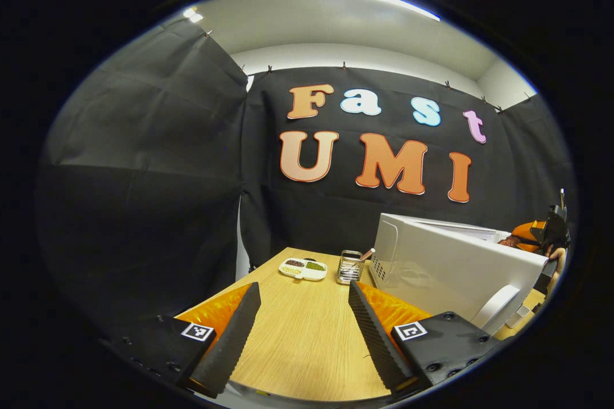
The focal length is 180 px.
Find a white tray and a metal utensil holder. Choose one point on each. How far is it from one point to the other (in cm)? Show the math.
White tray: at (300, 273), depth ≈ 53.2 cm
Metal utensil holder: at (351, 263), depth ≈ 52.7 cm
Offset in the image plane ≈ 16.1 cm
Depth offset = 53.2 - 52.7 = 0.5 cm
Distance = sqrt(offset in the image plane^2 + depth offset^2) = sqrt(16.1^2 + 0.5^2) = 16.1 cm
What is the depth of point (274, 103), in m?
0.921
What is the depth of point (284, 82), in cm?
91.4
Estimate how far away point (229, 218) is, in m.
0.905
